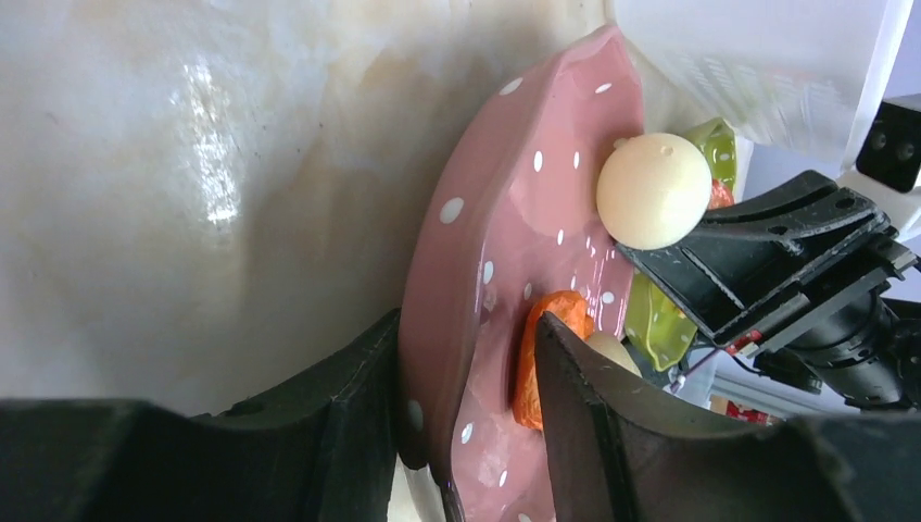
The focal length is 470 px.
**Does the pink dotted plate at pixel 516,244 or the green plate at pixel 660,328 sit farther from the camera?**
The green plate.

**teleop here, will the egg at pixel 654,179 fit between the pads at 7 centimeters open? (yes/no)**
Yes.

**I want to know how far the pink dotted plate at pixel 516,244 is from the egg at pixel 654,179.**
Approximately 8.0 centimeters.

